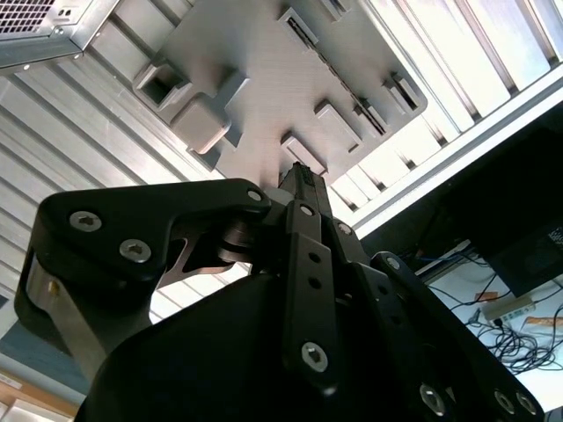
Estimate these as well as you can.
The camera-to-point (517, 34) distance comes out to 0.32 m.
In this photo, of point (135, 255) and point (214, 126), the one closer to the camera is point (135, 255).
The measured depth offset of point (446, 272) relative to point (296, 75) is 0.98 m.
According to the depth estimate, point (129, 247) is 0.08 m from the camera.
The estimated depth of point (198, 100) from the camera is 0.21 m.
